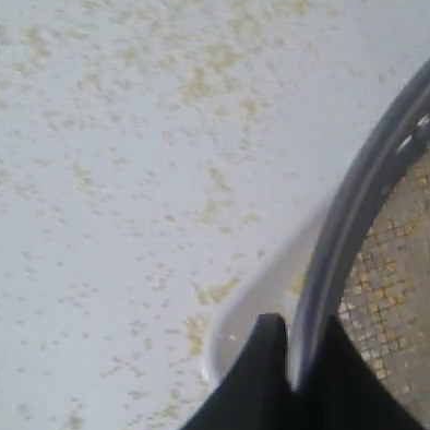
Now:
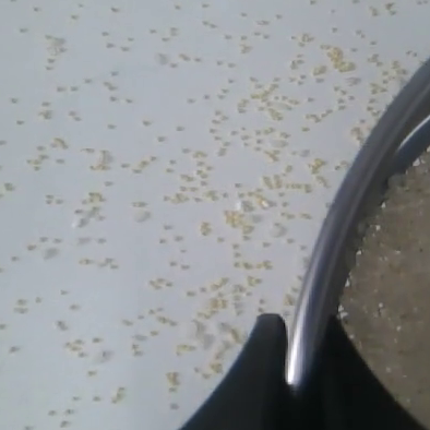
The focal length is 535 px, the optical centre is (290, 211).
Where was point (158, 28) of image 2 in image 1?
out of view
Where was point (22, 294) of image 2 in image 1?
out of view
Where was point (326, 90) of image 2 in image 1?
out of view
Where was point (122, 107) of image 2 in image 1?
out of view
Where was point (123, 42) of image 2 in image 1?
out of view
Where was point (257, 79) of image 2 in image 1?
out of view
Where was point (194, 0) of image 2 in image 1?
out of view
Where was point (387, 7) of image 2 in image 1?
out of view
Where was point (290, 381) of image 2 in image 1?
moved
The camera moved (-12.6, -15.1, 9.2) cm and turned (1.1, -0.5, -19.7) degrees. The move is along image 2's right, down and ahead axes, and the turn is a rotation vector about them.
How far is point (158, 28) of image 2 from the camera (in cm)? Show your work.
Same point in image 1: out of view, so can't triangulate
Estimated depth: about 19.6 cm
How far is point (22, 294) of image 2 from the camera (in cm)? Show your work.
Same point in image 1: out of view, so can't triangulate
Estimated depth: about 17.5 cm
